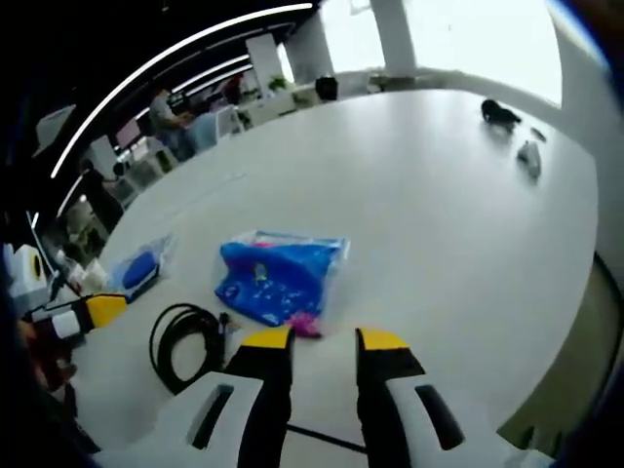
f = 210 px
Please report the distance between the lens and pixel (324, 412). Give it in metres. Number only.
0.116
Quick one: pixel (386, 334) or pixel (190, 184), which is farther out from the camera?
pixel (190, 184)
Estimate the distance from the camera to pixel (235, 294). Give it in metres. Number only.
0.200
whats closer to the camera pixel (283, 146) or pixel (333, 249)
pixel (333, 249)
